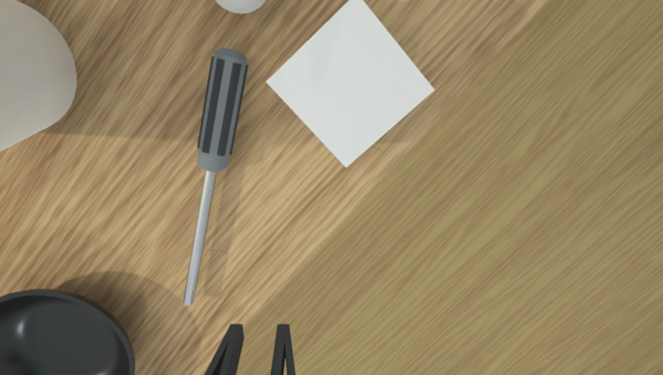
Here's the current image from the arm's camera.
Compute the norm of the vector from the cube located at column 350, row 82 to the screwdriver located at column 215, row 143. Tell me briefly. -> roughly 77 millimeters
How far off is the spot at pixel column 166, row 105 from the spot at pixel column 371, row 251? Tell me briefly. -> Just about 981 millimeters.
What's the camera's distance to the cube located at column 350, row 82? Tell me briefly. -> That's 157 millimeters.
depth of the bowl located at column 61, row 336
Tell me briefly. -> 238 millimeters, roughly.
